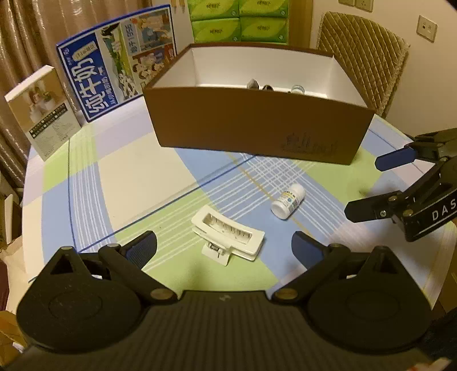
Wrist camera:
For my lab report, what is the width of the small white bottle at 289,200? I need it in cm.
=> ~2.7 cm
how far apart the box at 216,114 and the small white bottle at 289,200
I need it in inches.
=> ~6.2 in
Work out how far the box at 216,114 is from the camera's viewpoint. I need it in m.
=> ~0.296 m
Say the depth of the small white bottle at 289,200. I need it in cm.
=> ~26.0 cm
